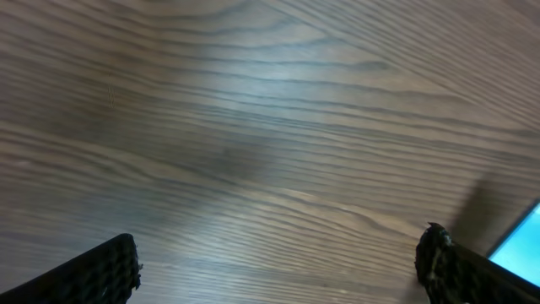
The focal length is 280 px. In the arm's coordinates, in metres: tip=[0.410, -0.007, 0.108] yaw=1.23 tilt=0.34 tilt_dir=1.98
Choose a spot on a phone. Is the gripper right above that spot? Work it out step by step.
Phone: at (515, 254)
Going straight down, the gripper lands at: (231, 165)
Error right in the image: about 0.307 m
Error up in the image: about -0.119 m
Image right, in the arm's axes = (cos(yaw), sin(yaw)) = (cos(1.23), sin(1.23)) = (0.334, 0.942)
Image up, in the arm's axes = (-sin(yaw), cos(yaw)) = (-0.942, 0.334)
Move = error right * image right + error up * image up = 0.307 * (0.334, 0.942) + (-0.119) * (-0.942, 0.334) = (0.215, 0.249) m
New position = tip + move = (0.410, -0.007) + (0.215, 0.249) = (0.625, 0.242) m
Length of the move = sqrt(0.215^2 + 0.249^2) = 0.329 m
Lined up (within 0.02 m)? 0.329 >= 0.02, so no
